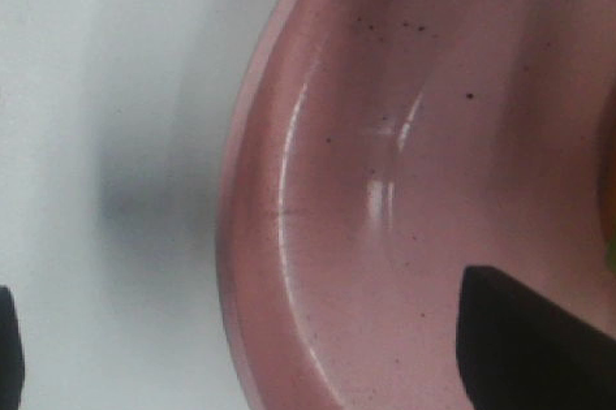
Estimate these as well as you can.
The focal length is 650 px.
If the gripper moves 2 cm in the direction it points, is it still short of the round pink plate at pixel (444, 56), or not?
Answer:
Yes.
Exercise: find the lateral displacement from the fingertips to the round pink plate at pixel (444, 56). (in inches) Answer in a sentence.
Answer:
The side offset from the fingertips to the round pink plate at pixel (444, 56) works out to 1.9 in to the right.
